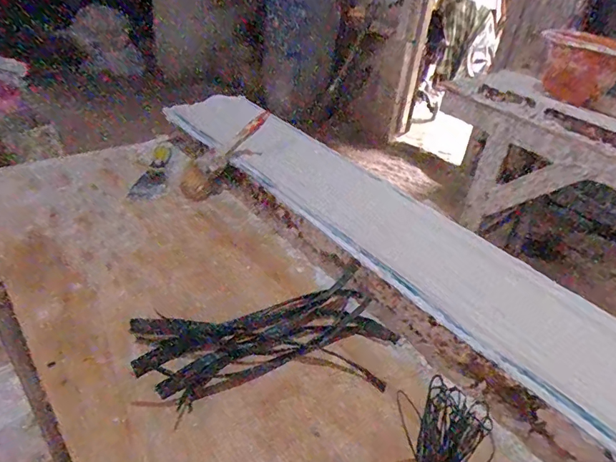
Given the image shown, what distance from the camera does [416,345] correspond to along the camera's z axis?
554 millimetres

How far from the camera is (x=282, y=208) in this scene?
28.42 inches

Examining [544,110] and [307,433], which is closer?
[307,433]

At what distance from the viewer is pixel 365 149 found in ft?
9.267

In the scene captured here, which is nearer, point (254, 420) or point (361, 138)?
point (254, 420)

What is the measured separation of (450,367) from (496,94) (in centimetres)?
112.4

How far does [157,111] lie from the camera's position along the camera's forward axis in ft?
2.770

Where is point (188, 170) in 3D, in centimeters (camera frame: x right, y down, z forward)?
(-20.7, -10.5, 76.0)

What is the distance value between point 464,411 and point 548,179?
1.155 m

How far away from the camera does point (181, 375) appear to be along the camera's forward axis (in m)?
0.478

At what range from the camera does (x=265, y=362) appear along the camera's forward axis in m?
0.510

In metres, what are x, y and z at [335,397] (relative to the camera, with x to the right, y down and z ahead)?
(0.031, 0.184, 0.486)

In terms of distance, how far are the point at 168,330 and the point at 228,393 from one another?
10.6cm

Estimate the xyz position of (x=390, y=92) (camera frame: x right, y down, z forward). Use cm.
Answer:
(51.7, -87.1, 277.2)

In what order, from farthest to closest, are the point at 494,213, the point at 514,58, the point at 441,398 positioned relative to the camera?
the point at 514,58 → the point at 494,213 → the point at 441,398

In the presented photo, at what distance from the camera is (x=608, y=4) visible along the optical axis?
1.834 m

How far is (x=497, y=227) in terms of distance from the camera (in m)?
1.509

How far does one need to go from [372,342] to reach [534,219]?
1.147m

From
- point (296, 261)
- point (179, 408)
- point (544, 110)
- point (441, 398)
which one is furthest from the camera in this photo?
point (544, 110)

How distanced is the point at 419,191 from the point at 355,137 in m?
0.599

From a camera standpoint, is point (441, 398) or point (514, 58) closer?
point (441, 398)

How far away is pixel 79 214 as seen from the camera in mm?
684

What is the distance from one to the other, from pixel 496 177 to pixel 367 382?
111.4cm
